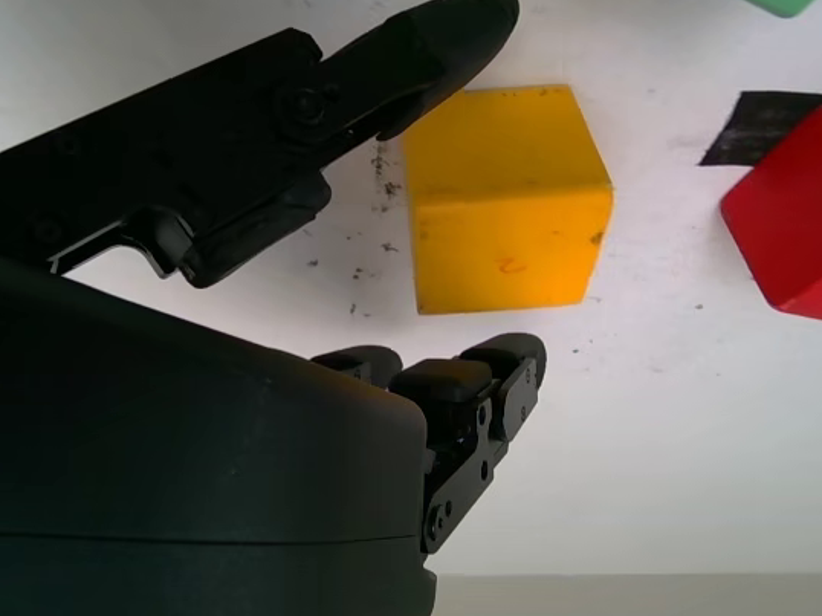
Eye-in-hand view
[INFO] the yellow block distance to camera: 148 mm
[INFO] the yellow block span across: 50 mm
